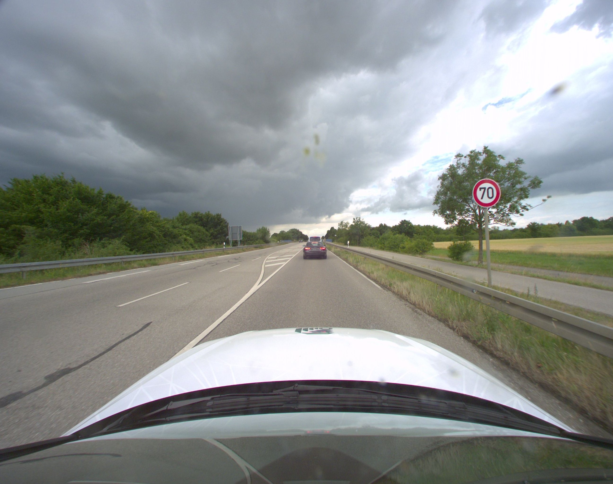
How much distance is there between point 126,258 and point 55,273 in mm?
3355

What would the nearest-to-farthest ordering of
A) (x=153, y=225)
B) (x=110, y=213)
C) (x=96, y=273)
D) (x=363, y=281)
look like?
(x=363, y=281) → (x=96, y=273) → (x=110, y=213) → (x=153, y=225)

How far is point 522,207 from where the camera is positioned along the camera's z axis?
1190cm

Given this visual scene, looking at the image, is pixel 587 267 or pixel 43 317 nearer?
pixel 43 317

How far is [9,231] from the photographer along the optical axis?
15607 mm

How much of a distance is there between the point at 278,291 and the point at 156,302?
3082 millimetres

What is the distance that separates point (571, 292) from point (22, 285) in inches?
705

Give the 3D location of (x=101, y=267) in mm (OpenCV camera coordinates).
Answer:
(-11734, 1507, 12842)

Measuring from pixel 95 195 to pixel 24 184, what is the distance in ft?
15.8

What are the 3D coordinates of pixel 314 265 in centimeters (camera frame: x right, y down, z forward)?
(21, 143, 1315)

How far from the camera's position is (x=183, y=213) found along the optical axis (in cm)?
4440

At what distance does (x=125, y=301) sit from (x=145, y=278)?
15.0 feet

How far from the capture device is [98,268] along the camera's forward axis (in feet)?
45.4

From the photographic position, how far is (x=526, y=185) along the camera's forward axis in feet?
36.1

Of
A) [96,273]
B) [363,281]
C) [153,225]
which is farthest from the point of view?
[153,225]

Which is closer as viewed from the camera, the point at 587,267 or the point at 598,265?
the point at 587,267

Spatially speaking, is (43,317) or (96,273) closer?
(43,317)

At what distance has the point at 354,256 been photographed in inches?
618

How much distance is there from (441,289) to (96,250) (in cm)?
1881

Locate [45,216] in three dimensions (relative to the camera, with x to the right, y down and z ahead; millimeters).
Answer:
(-18427, -1679, 15907)

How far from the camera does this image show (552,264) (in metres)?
15.4

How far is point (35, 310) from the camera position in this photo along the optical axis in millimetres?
5196

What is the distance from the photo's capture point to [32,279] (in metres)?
8.99
